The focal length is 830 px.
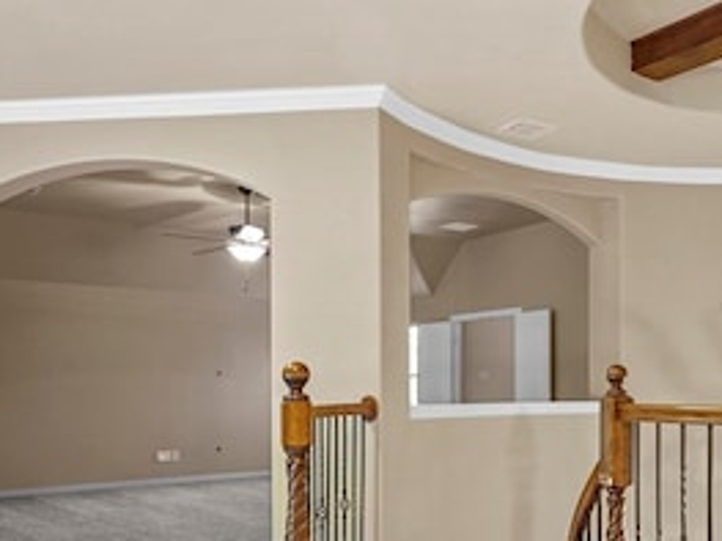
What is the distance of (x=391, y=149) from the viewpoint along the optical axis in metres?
4.61

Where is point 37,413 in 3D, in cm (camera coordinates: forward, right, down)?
(914, -332, 154)

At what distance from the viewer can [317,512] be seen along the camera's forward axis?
3.70 metres

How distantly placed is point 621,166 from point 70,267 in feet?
19.7

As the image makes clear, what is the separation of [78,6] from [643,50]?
8.62ft

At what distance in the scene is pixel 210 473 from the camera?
33.4 feet

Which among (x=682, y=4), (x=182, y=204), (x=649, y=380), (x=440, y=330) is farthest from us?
(x=440, y=330)

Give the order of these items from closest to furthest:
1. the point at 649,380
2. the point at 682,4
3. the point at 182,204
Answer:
the point at 682,4
the point at 649,380
the point at 182,204

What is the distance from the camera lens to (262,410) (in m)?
10.8

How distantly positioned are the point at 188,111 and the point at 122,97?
1.11ft

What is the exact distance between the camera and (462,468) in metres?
4.99

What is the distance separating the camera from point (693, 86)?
471 cm

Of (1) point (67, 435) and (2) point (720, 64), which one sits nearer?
(2) point (720, 64)

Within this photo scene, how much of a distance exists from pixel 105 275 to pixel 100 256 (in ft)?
0.70

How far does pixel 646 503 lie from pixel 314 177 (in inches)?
133

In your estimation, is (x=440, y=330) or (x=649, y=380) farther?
(x=440, y=330)

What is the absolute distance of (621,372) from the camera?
9.08 feet

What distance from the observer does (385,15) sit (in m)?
3.59

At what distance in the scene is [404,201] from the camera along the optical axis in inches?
185

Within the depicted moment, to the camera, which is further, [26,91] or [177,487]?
[177,487]

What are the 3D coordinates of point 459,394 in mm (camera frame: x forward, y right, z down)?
(9941, 1216, 1510)

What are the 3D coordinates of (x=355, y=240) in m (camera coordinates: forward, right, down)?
(4.44, -0.01, -0.14)

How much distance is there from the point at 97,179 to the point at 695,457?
5405mm
